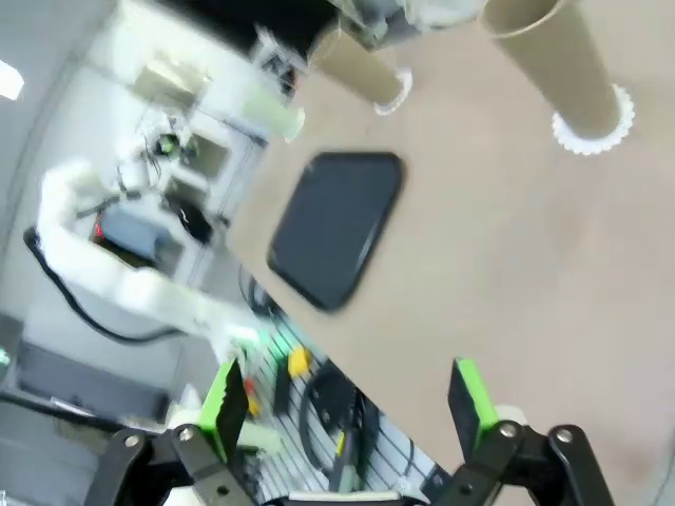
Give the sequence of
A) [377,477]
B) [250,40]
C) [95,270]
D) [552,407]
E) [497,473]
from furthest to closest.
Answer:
1. [250,40]
2. [95,270]
3. [377,477]
4. [552,407]
5. [497,473]

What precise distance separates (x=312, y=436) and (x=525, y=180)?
623 millimetres

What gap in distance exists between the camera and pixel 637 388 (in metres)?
0.214

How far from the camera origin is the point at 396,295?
0.472m

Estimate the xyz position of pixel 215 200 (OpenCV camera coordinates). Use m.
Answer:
(-1.430, -0.749, 4.221)

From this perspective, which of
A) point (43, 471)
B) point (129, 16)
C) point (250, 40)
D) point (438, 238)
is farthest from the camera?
point (250, 40)

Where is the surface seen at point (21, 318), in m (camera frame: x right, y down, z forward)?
(-3.660, 0.611, 3.284)

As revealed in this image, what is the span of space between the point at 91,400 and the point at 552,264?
4.930m

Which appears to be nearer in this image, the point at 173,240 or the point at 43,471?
the point at 43,471

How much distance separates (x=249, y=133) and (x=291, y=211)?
3.829 m

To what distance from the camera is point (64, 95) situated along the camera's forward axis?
3.086 m

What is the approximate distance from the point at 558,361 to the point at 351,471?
0.417m

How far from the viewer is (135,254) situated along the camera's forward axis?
376.0cm

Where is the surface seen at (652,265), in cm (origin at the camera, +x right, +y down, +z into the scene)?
(25.1, -0.1, 23.5)

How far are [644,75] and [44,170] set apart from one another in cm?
462.5

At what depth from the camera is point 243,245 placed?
39.53 inches

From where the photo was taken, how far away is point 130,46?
330.1 cm

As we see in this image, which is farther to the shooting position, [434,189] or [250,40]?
[250,40]

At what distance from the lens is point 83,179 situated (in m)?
0.889

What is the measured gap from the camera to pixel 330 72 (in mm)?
568

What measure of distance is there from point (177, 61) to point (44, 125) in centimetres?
166.2

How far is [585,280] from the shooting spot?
282mm

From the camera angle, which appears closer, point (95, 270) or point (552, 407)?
point (552, 407)
